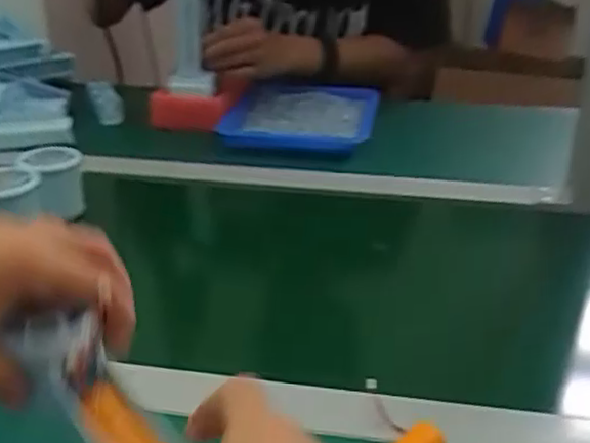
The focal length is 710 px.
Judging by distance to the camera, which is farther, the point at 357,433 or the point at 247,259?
the point at 247,259

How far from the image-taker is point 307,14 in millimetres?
1042

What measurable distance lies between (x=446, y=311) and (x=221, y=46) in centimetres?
57.9

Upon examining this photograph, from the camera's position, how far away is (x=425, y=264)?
3.578 feet

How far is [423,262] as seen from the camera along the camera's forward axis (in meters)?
1.08

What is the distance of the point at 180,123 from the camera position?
2.896ft

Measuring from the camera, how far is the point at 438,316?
117.9 cm

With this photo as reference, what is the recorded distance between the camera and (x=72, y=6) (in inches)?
40.75

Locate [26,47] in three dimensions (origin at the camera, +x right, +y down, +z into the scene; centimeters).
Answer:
(-35.9, -23.2, 94.0)

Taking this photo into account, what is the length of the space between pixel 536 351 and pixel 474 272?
0.704 feet

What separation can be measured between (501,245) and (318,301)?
32.5cm

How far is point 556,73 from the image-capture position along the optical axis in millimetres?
2177

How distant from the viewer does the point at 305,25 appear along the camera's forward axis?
42.34 inches

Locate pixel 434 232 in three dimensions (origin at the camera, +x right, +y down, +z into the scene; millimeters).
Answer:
(202, 16, 1029)

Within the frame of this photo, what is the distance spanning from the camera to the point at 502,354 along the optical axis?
1.22 m

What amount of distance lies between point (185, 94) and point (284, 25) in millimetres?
269

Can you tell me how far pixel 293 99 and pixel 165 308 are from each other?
487mm

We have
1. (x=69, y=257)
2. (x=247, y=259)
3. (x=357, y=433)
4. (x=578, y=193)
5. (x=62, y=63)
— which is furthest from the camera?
(x=247, y=259)

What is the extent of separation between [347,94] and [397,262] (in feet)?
0.94

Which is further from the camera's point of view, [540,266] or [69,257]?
[540,266]

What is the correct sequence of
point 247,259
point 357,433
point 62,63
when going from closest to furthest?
point 357,433
point 62,63
point 247,259

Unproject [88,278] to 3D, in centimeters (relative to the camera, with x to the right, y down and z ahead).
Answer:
(-8.7, 2.4, 29.8)

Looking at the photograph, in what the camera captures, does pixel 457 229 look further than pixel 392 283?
No
